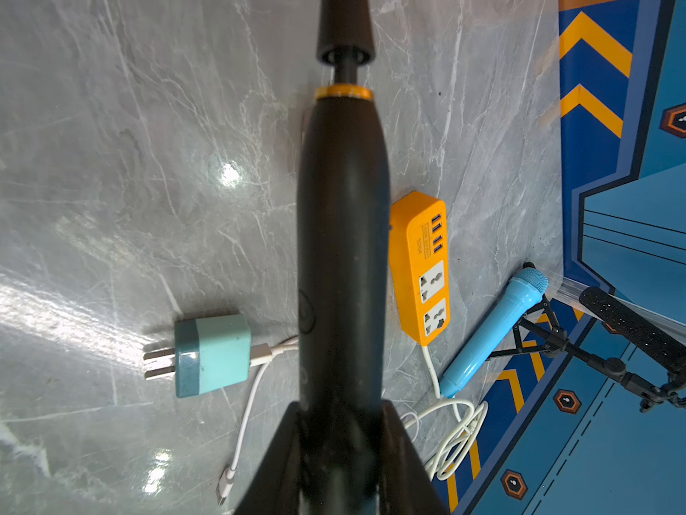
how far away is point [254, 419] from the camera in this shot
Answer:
26.2cm, roughly.
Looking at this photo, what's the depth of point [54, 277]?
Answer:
The camera is 14.5cm from point [54, 277].
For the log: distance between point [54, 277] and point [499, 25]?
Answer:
Approximately 37.2cm.
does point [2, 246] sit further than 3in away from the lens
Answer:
yep
